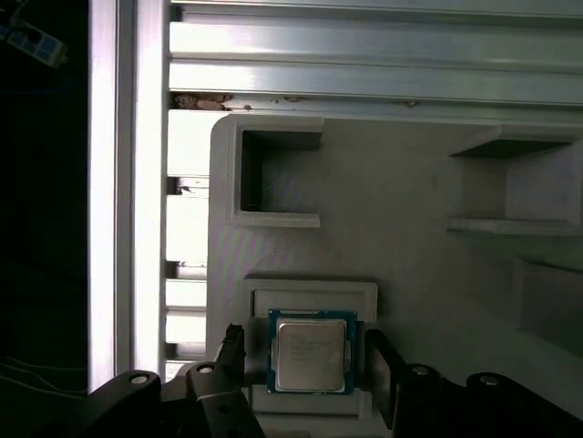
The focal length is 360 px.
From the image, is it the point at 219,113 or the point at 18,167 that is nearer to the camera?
the point at 219,113

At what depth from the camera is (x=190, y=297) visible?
17.4 centimetres

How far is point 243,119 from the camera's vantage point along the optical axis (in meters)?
0.126

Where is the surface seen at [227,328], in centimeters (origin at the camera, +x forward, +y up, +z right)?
(15.5, -4.4, -2.7)

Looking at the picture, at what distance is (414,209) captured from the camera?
0.535 ft

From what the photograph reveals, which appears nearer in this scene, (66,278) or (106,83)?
(106,83)

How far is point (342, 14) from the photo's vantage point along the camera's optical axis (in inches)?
6.55

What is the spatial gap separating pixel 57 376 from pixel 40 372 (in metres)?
0.052

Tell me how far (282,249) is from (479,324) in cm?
9.8

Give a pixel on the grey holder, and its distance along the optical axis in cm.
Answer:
(411, 182), 16.3 cm

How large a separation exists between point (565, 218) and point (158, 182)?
0.550 ft

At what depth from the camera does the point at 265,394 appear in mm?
160

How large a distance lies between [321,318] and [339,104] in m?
0.099

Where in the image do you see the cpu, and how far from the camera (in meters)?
(311, 353), 0.155 meters

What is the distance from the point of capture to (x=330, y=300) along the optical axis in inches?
6.17

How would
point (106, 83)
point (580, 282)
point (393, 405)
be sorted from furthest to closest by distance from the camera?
1. point (106, 83)
2. point (580, 282)
3. point (393, 405)

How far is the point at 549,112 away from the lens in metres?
0.170

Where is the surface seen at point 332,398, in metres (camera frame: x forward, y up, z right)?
(0.159, -0.076, 0.019)

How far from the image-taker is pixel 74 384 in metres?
1.043
